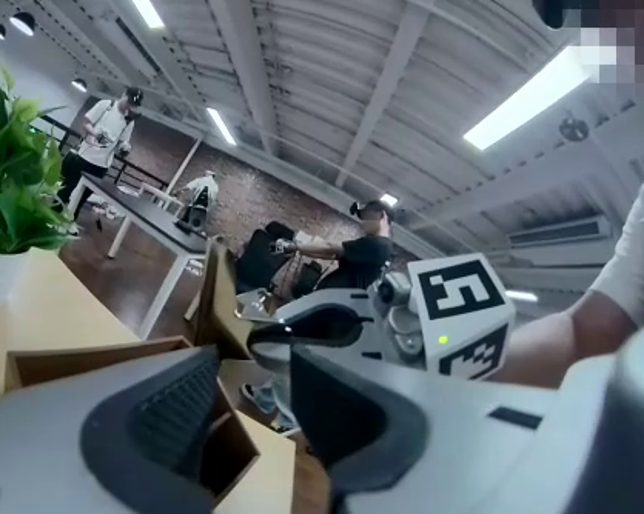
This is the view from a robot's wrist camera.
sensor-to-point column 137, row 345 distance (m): 0.18
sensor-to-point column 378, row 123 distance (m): 2.69
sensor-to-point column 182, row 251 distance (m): 1.14
